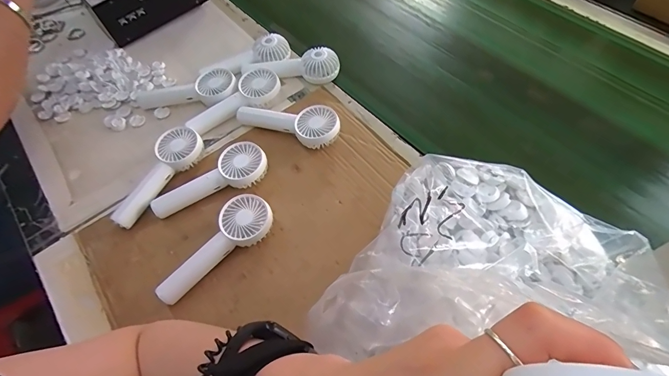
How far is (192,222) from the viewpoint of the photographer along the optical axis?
44.1cm

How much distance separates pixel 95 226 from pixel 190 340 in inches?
9.88

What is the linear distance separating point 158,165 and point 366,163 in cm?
25.7

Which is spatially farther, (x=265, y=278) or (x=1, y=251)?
(x=1, y=251)

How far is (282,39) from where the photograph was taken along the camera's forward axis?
573 millimetres

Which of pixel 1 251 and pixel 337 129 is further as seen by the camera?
pixel 1 251

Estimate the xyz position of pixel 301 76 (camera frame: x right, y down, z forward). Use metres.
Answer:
(-0.050, -0.169, 0.552)

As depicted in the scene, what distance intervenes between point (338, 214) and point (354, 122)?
0.140 m

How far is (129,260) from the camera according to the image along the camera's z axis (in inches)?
16.31

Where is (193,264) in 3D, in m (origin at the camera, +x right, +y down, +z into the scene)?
(-0.150, 0.082, 0.385)

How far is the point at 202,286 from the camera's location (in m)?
0.389

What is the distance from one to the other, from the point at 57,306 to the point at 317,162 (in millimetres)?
331

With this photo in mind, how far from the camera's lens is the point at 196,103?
0.534 metres

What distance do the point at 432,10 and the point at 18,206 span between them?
68.9 cm

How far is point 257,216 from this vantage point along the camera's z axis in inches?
15.85

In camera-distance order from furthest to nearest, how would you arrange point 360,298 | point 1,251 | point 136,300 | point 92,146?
point 1,251 → point 92,146 → point 136,300 → point 360,298

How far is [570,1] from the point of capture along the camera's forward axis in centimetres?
62.5

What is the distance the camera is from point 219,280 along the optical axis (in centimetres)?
39.2

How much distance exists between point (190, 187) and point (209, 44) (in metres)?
0.287

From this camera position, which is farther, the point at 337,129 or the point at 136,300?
the point at 337,129

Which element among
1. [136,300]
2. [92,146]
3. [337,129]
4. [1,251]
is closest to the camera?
[136,300]

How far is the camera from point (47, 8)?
27.79 inches

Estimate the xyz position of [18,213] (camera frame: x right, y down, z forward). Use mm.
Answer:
(-396, 32, 454)
